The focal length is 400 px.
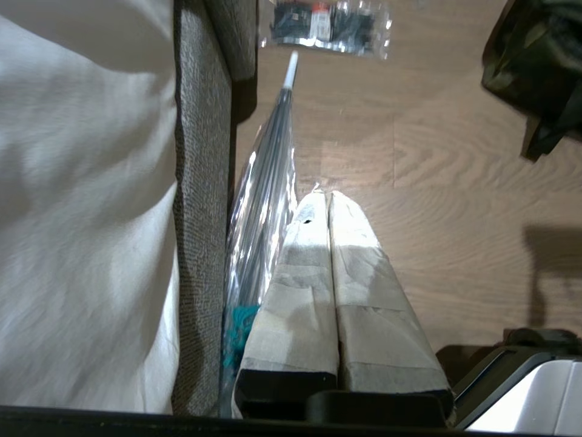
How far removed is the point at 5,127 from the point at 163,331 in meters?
0.18

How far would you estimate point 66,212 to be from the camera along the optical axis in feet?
0.57

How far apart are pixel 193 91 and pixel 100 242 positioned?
198 millimetres

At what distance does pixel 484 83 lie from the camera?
67.3cm

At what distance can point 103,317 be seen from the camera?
19.3 centimetres

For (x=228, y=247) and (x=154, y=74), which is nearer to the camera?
(x=154, y=74)

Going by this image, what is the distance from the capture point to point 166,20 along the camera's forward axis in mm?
295

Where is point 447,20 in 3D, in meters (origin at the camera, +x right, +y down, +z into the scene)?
(0.272, -0.346, 0.691)

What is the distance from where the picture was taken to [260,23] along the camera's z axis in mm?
690

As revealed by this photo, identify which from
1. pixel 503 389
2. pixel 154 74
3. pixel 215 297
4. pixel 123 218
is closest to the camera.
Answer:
pixel 123 218

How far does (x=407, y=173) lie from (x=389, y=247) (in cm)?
12.6

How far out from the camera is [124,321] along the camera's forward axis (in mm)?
211

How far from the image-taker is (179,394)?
31.7 centimetres

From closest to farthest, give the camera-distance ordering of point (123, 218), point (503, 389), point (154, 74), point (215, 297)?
point (123, 218), point (154, 74), point (503, 389), point (215, 297)

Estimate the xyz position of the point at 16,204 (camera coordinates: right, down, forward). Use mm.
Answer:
(-102, -5, 145)

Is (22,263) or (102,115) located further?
(102,115)

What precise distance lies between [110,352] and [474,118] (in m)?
0.66

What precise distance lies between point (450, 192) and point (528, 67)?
0.691ft

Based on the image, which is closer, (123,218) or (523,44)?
(123,218)

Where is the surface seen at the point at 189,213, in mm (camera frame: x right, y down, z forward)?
(-90, -4, 347)

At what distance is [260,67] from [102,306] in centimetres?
58.4

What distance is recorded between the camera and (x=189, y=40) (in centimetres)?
35.3

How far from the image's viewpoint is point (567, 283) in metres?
0.62
